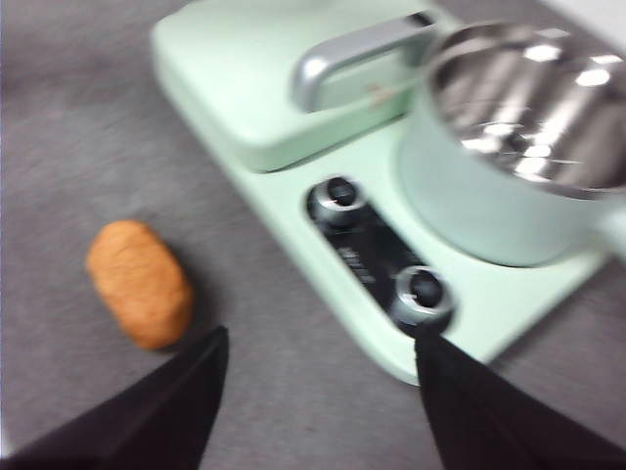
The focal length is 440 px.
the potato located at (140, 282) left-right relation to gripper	Left
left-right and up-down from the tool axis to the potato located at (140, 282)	Left: 4.6 inches, then down: 2.4 inches
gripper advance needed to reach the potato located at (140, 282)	5.9 inches
